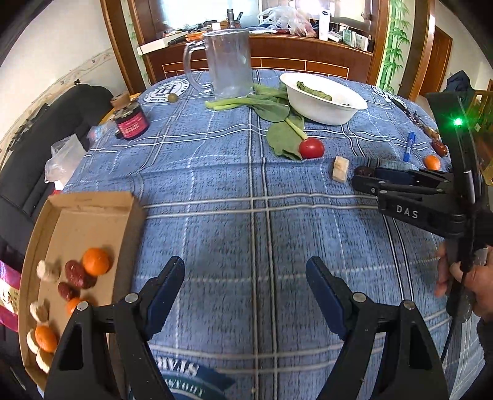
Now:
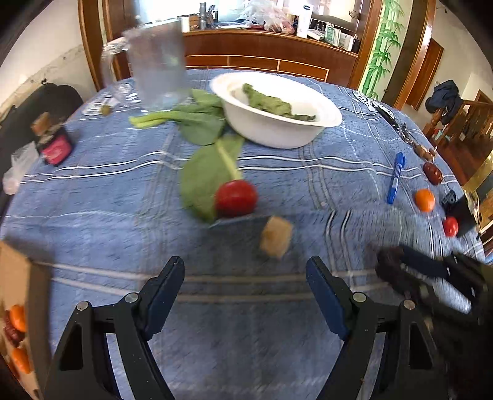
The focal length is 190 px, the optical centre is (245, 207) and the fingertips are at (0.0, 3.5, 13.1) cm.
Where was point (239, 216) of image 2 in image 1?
[316, 157]
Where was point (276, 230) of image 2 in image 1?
[341, 163]
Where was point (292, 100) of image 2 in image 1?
[331, 93]
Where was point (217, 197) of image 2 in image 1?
[300, 147]
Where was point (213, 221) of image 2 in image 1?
[302, 159]
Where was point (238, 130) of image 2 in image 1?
[300, 112]
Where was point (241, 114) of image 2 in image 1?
[303, 99]
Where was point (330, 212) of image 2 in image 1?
[367, 159]
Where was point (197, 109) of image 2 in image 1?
[265, 98]
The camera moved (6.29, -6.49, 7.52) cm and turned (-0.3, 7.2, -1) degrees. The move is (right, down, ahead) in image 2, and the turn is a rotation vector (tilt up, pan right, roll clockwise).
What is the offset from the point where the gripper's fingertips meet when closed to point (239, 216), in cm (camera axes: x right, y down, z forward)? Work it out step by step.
Match in image 1: (316, 157)
Lens distortion: too large to triangulate
Depth by eye ≈ 14.2 cm
Right of the camera = (x − centre x) × depth / focal length = (239 − 245) × 14.2 / 190 = -0.4 cm
Down from the camera = (y − centre y) × depth / focal length = (216 − 207) × 14.2 / 190 = 0.7 cm
Offset = (right, down, depth) − fingertips = (-0.4, 0.7, 14.2) − (0.0, 3.5, 13.1) = (-0.4, -2.8, 1.1) cm
Is that point where the fingertips would close? no
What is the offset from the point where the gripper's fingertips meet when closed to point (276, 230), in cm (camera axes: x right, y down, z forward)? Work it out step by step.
Match in image 1: (341, 163)
Lens distortion: too large to triangulate
Depth by eye ≈ 12.5 cm
Right of the camera = (x − centre x) × depth / focal length = (276 − 245) × 12.5 / 190 = 2.0 cm
Down from the camera = (y − centre y) × depth / focal length = (230 − 207) × 12.5 / 190 = 1.5 cm
Offset = (right, down, depth) − fingertips = (2.0, 1.5, 12.5) − (0.0, 3.5, 13.1) = (2.0, -2.0, -0.6) cm
Is that point where the fingertips would close? no
